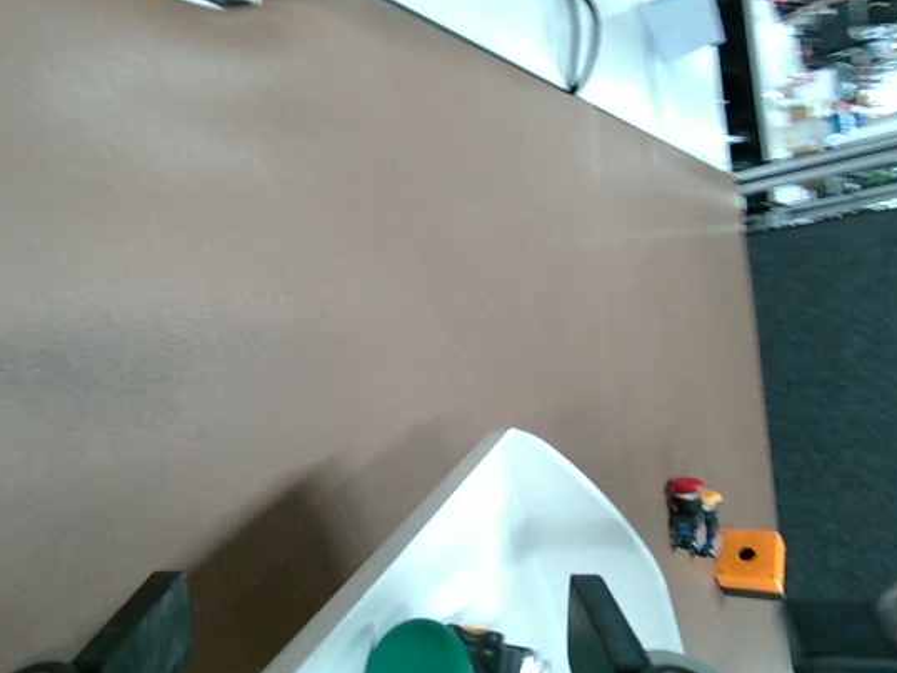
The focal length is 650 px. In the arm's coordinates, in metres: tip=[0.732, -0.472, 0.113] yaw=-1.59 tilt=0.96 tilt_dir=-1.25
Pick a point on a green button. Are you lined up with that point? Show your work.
Green button: at (419, 670)
Spot straight below the gripper: (129, 578)
Error right in the picture ≈ 0.055 m
Error up in the picture ≈ -0.030 m
Picture right, in the arm's axes = (cos(yaw), sin(yaw)) = (cos(-1.59), sin(-1.59)) = (-0.019, -1.000)
Picture up, in the arm's axes = (-sin(yaw), cos(yaw)) = (1.000, -0.019)
Move = error right · picture right + error up · picture up = 0.055 · (-0.019, -1.000) + (-0.030) · (1.000, -0.019) = (-0.031, -0.054) m
New position = tip + move = (0.732, -0.472) + (-0.031, -0.054) = (0.701, -0.526) m
Distance to move = √((-0.031)² + (-0.054)²) = 0.062 m
Lined up (within 0.02 m)? 0.062 ≥ 0.02, so no
